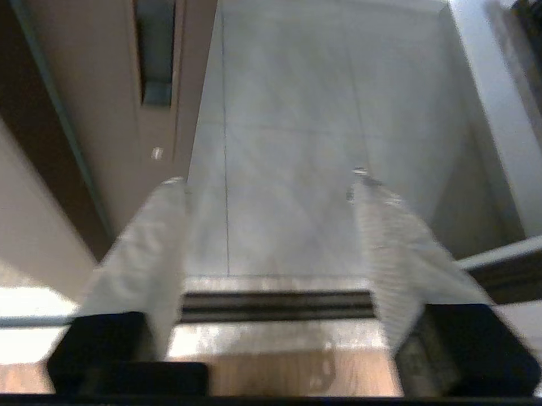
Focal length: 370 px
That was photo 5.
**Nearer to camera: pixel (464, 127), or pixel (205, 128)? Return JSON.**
{"value": "pixel (205, 128)"}

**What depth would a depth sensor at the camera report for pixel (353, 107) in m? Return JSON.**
{"value_m": 1.59}

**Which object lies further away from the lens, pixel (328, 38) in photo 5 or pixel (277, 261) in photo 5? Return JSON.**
{"value": "pixel (328, 38) in photo 5"}

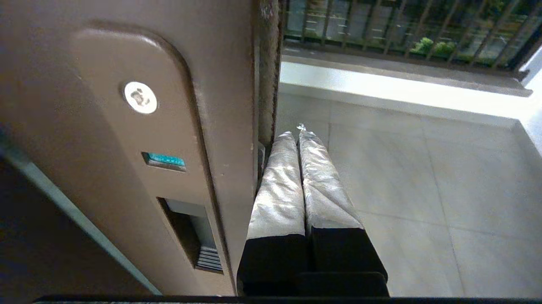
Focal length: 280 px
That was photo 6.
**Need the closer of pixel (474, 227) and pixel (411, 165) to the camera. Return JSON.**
{"value": "pixel (474, 227)"}

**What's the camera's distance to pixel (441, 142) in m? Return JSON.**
{"value_m": 1.58}

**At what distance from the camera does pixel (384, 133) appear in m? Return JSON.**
{"value_m": 1.61}

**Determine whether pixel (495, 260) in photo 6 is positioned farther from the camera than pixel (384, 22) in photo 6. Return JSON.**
{"value": false}

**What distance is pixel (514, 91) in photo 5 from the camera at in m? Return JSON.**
{"value_m": 1.58}

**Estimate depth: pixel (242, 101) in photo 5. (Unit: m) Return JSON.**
{"value_m": 1.44}

